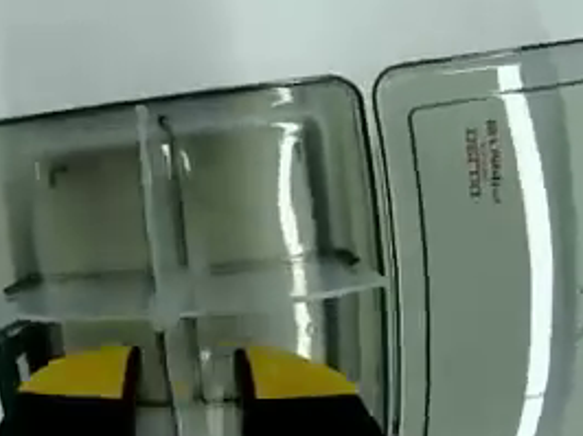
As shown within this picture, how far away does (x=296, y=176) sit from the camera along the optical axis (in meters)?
0.165

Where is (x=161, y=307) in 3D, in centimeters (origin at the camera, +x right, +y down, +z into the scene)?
(-3.4, 2.5, 11.8)

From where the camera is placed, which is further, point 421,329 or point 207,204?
point 207,204

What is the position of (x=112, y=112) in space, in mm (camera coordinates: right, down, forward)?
(-48, -28, 116)

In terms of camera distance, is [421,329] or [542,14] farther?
[542,14]

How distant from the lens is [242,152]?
0.161 meters

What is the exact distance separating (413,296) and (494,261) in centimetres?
2.8

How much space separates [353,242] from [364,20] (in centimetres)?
8.3

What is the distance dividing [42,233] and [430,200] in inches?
5.27

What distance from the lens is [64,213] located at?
0.154 m

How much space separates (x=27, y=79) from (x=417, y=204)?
145 millimetres

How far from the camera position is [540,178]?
0.417 ft

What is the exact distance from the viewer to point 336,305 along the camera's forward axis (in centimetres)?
16.6

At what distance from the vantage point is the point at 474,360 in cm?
13.5

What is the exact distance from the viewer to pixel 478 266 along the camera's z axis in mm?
132

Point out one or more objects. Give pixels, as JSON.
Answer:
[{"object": "open compartment box", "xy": [9, 185]}]

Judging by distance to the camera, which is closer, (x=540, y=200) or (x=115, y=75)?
(x=540, y=200)

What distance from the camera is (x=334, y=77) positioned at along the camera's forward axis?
4.79 inches
